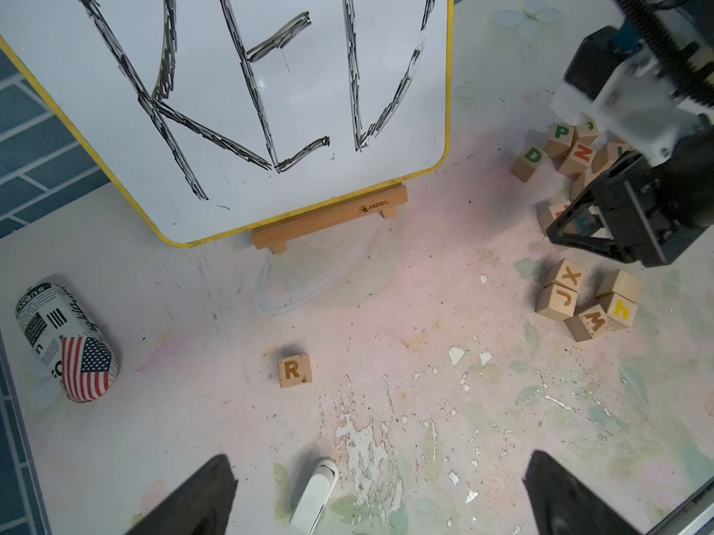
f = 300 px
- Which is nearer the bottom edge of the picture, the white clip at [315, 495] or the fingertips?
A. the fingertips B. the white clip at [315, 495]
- B
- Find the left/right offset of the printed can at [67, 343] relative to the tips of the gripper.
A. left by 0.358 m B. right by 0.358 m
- A
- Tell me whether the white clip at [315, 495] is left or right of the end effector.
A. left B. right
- A
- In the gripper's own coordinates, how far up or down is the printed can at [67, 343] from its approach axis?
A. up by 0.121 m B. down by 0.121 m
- B
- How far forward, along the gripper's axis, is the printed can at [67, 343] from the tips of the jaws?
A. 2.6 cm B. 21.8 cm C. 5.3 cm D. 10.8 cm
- B
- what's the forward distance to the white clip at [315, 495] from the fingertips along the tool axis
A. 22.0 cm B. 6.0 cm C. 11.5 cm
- C
